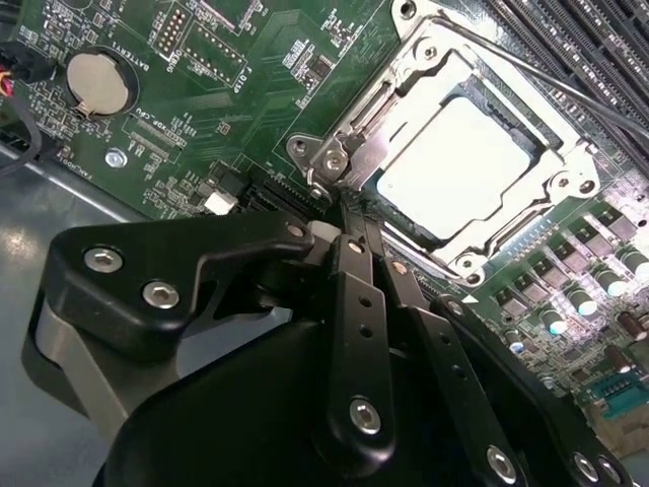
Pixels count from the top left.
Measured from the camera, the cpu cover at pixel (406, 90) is 13.0 centimetres away.
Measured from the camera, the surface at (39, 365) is 7.7 centimetres away.
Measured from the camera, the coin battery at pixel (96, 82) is 13.1 centimetres away.
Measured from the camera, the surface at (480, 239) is 15.8 centimetres away.
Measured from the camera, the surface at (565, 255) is 16.3 centimetres away.
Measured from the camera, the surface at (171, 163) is 15.1 centimetres away.
